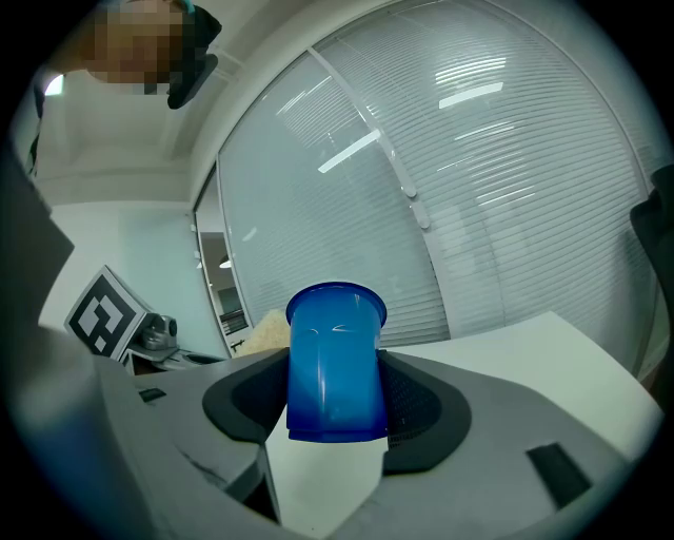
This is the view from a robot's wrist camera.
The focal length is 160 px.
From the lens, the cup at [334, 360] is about 6.4 centimeters away.
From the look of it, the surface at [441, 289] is 38.0 centimeters from the camera.
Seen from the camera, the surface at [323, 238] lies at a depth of 57.3 centimeters.
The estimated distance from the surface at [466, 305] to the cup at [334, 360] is 46.9 centimeters.
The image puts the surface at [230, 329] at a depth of 181.1 centimeters.
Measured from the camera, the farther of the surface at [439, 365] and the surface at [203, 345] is the surface at [203, 345].
